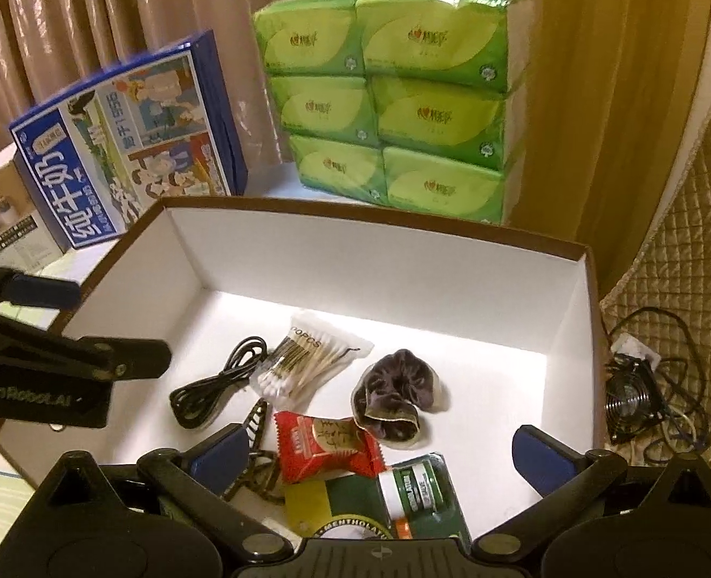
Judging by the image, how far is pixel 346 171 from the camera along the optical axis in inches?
17.94

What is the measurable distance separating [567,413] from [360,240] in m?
0.180

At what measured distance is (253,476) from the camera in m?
0.253

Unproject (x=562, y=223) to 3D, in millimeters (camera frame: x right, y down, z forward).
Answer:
(391, -134, 693)

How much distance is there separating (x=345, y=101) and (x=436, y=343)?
0.255 metres

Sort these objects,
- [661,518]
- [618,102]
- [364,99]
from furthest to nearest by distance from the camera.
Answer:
[618,102] → [364,99] → [661,518]

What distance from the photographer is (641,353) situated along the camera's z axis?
1.776 ft

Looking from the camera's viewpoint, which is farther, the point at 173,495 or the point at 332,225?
the point at 332,225

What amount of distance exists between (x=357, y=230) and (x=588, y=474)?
9.07 inches

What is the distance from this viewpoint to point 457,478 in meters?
0.245

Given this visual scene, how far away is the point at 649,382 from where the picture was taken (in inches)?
19.33

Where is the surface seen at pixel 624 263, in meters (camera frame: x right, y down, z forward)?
(0.602, -0.073, 0.762)

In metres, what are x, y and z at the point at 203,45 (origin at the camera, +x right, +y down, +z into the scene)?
(-0.171, -0.274, 0.365)

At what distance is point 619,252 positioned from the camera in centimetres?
75.1

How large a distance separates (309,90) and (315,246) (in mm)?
200

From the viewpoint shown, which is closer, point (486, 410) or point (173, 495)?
point (173, 495)

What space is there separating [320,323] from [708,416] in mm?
634

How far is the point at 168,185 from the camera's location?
1.502 ft

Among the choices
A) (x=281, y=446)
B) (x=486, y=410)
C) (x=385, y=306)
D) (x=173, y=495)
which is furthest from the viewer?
(x=385, y=306)

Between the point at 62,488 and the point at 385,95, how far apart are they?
378 millimetres

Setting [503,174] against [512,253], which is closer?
[512,253]

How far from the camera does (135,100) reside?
37.0 cm

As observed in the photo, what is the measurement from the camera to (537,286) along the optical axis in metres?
0.256
